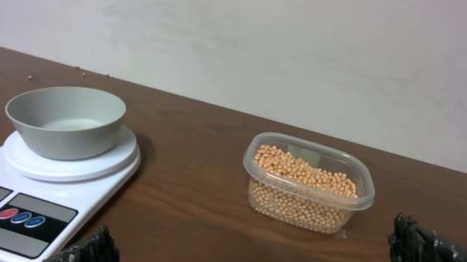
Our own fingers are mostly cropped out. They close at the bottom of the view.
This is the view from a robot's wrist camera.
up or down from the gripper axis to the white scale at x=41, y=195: down
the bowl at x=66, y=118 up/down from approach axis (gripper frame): down: 39 mm
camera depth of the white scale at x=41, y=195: 280 mm
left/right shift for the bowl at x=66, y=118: left: 240 mm
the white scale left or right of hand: left
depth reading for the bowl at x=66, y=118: 363 mm
